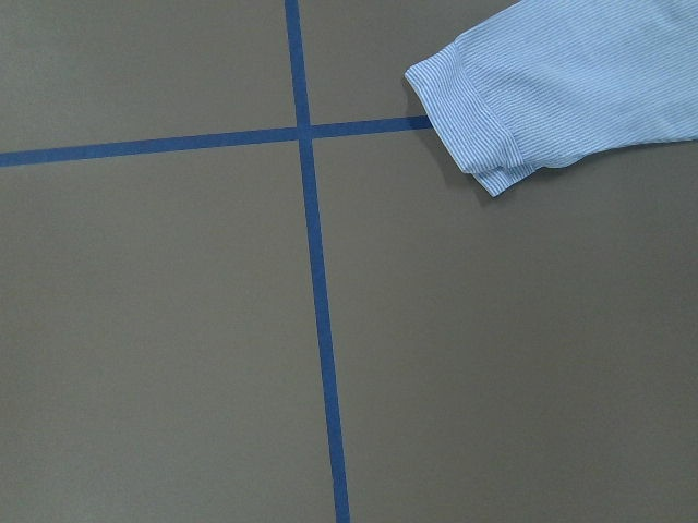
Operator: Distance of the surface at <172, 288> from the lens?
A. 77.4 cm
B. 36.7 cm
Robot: B
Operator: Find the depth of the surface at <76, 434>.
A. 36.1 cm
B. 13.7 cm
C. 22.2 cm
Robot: A
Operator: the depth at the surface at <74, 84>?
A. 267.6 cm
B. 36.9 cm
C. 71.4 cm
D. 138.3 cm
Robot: B
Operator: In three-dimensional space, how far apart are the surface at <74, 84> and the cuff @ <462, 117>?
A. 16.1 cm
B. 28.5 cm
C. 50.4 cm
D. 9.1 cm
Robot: B
